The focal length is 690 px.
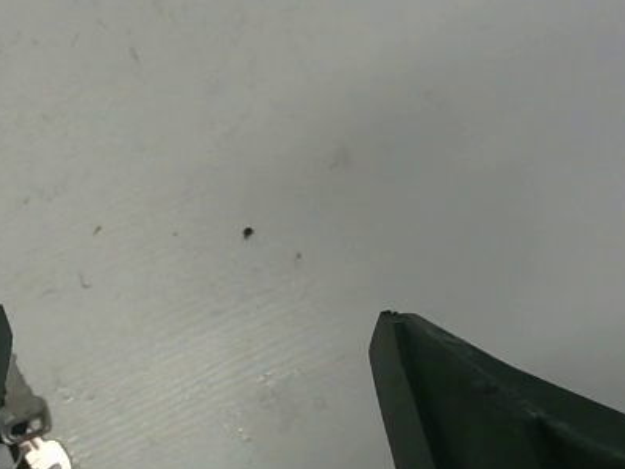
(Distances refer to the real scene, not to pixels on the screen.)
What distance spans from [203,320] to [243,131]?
0.330 ft

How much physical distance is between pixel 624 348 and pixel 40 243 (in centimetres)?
28.6

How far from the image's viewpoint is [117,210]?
0.352m

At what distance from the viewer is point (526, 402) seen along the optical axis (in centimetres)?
9.5

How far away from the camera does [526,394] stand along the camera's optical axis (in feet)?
0.327

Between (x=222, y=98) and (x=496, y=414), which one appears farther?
(x=222, y=98)

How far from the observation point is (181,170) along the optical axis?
355mm

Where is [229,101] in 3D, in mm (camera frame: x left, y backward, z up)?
(45, -362, 71)

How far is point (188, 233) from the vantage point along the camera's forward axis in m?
0.347

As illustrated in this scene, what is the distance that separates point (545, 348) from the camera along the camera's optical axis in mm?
327

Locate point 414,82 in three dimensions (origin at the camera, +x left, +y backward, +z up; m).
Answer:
(-0.050, -0.359, 0.077)

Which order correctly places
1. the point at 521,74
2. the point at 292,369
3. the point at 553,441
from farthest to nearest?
the point at 521,74
the point at 292,369
the point at 553,441

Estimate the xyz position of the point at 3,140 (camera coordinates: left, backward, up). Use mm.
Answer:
(174, -365, 53)

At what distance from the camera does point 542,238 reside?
33.8 cm

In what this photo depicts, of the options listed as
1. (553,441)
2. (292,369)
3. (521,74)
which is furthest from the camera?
(521,74)

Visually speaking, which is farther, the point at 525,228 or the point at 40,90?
the point at 40,90

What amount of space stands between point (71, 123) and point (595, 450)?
342 millimetres

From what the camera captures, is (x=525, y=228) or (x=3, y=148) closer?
(x=525, y=228)

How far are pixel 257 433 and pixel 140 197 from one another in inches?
5.27

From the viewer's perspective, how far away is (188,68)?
36.8 cm

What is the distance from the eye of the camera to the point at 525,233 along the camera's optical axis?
0.339 metres

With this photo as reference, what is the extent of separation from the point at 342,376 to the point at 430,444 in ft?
0.694

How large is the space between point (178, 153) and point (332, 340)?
0.413 ft
